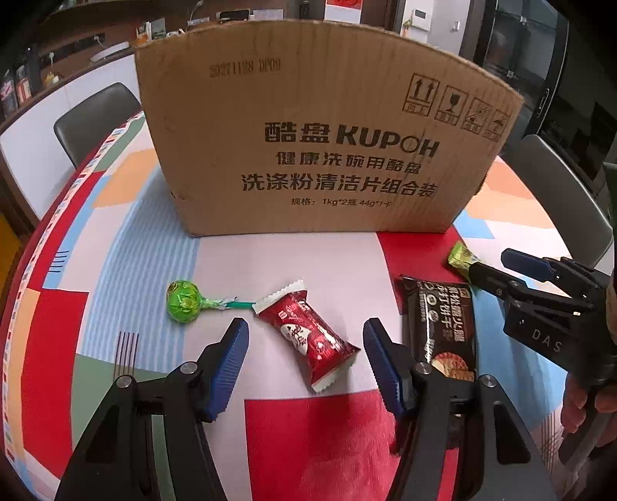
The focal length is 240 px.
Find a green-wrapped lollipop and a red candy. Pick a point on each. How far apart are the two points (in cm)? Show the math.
Green-wrapped lollipop: pixel (185, 301), depth ~ 12.3 cm
Red candy: pixel (285, 310), depth ~ 13.0 cm
Difference across the image ~ 5.9 cm
Depth difference = 13.0 - 12.3 = 0.7 cm
Total distance = sqrt(difference across the image**2 + depth difference**2) = sqrt(5.9**2 + 0.7**2) = 5.9 cm
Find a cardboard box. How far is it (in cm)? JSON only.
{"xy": [281, 126], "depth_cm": 10.4}
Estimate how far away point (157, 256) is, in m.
0.16
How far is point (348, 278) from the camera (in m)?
0.16
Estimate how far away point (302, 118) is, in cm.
10.1
